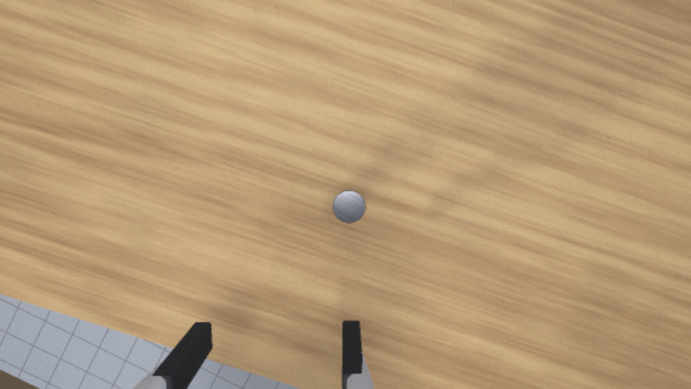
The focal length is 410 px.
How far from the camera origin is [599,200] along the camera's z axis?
242 mm

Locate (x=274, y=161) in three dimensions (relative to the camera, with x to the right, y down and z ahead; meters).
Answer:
(-0.041, -0.019, 0.238)

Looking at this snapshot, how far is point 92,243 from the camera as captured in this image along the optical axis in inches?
9.57

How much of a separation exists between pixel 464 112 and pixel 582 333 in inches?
5.98

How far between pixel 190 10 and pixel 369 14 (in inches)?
3.89

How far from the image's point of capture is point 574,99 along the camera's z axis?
0.771 feet

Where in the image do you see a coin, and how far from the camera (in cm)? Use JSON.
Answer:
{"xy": [349, 206], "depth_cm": 23.9}

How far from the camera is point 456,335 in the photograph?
0.25 metres

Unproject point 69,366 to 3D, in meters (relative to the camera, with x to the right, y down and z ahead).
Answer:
(-0.169, 0.106, 0.255)

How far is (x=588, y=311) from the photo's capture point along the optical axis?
250 millimetres

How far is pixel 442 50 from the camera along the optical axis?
9.11 inches

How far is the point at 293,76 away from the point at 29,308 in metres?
0.21

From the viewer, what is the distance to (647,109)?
23.6 cm

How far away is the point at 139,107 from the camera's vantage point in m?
0.23

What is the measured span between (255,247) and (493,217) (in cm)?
14.1
